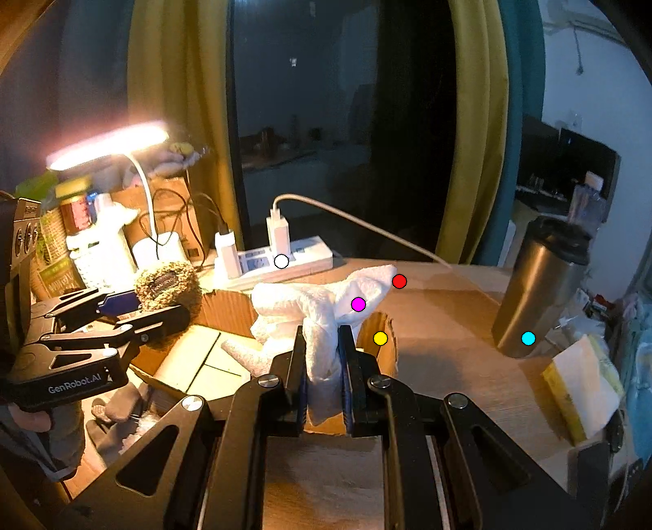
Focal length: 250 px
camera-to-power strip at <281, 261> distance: 392 mm
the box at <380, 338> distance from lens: 250 mm
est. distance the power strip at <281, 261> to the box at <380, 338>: 207 mm
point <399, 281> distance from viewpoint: 382 mm
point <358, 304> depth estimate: 124 mm
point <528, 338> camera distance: 213 mm
